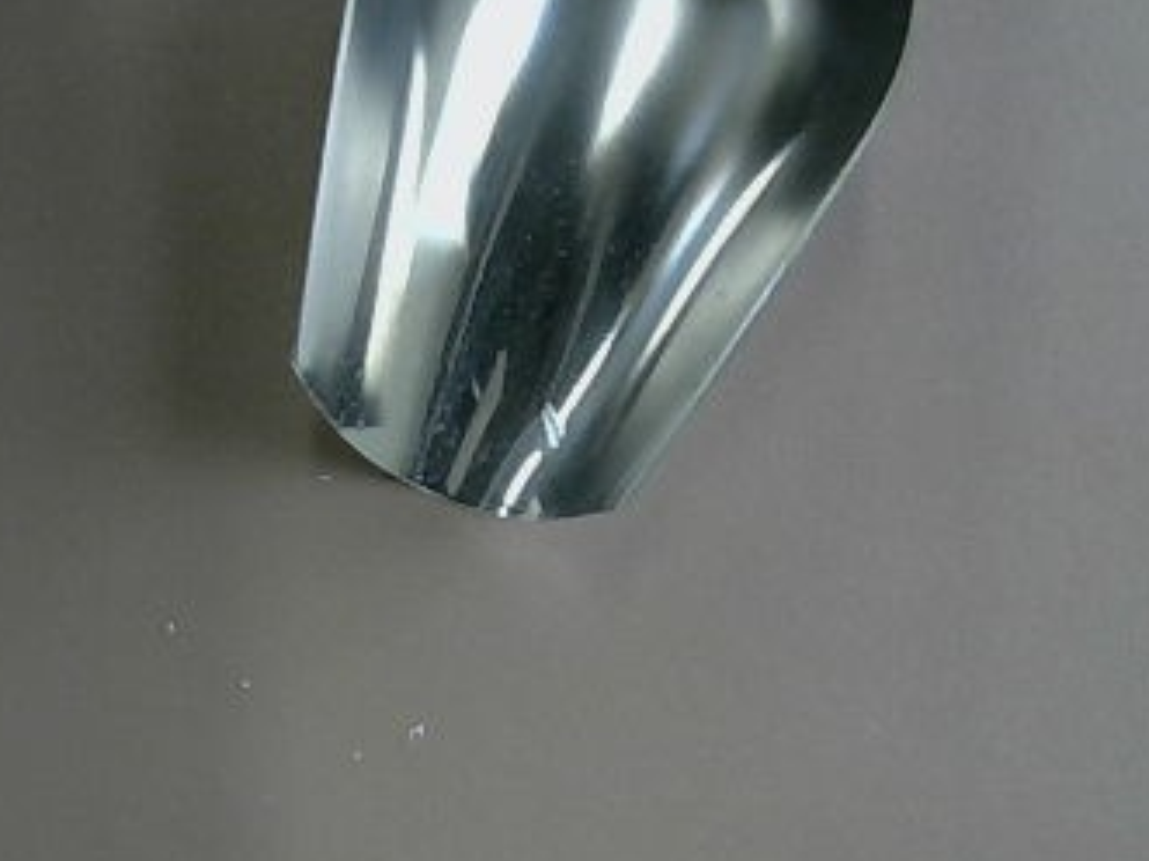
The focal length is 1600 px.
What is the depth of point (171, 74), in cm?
31.6
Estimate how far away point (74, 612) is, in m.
0.322
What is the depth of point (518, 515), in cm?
30.3
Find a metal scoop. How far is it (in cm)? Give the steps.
Position in the image: (623, 43)
Endpoints: (337, 69), (849, 163)
Size in pixels = √((849 - 337)² + (163 - 69)²) = 521 px
Actual size ≈ 9.2 cm
Distance = focal length × actual size / size in pixels = 1600 × 9.2 / 521 = 28.3 cm
